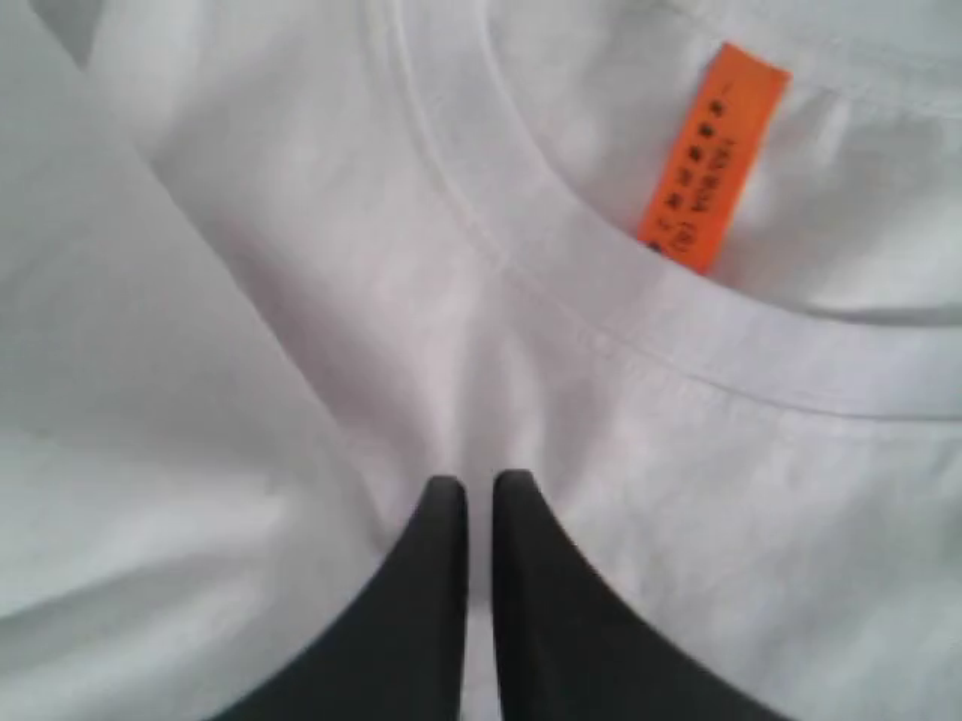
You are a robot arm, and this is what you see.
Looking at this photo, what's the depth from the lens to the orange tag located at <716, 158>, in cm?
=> 14.9
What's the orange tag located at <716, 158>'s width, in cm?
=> 1.5
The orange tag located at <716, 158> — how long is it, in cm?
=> 4.4
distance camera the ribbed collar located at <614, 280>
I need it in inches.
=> 5.8
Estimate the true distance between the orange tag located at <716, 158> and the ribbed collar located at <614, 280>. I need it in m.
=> 0.032
